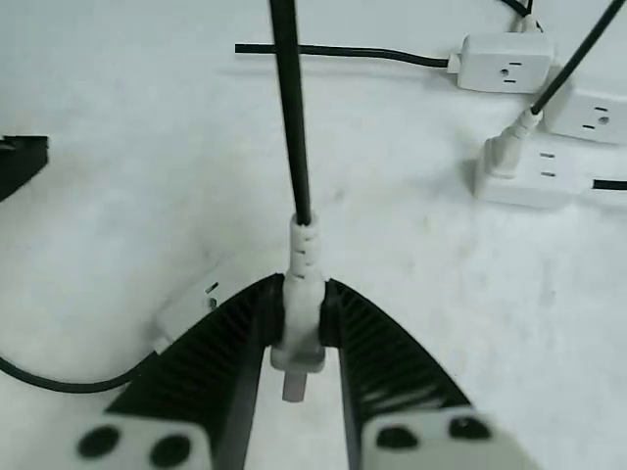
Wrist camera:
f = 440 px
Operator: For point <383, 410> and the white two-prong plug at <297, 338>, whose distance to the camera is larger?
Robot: The white two-prong plug at <297, 338> is further away.
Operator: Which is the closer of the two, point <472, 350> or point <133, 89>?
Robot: Point <472, 350>.
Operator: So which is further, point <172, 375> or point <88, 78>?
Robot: It's point <88, 78>.
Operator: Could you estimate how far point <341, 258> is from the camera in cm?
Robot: Depth: 23.3 cm.
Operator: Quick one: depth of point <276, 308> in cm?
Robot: The camera is 12.3 cm from point <276, 308>.
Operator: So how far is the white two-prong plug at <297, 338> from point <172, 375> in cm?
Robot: Somewhere around 4.4 cm.
